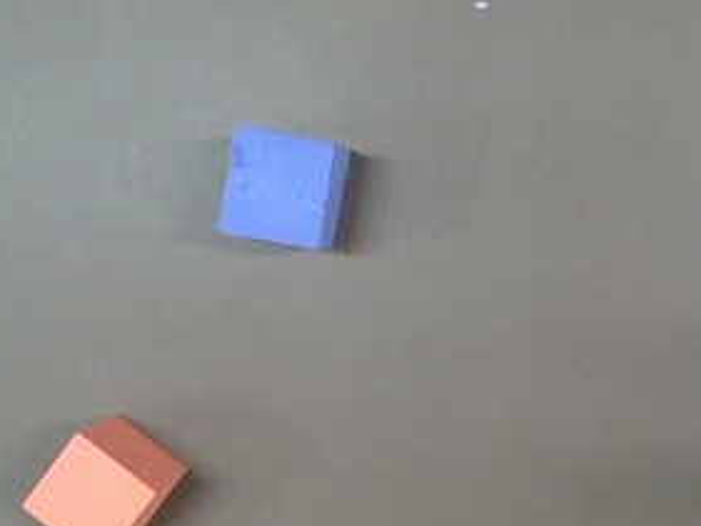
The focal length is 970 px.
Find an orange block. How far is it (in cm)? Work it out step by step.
Position in the image: (111, 477)
Endpoints: (63, 454), (147, 520)
Span in pixels = sqrt((147 - 63)^2 + (520 - 454)^2) = 107 px
Physical span: about 6.3 cm
Distance from the camera = focal length * physical span / span in pixels = 970 * 6.3 / 107 = 57.1 cm
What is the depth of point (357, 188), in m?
0.606
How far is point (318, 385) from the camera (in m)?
0.623
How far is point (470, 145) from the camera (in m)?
0.601
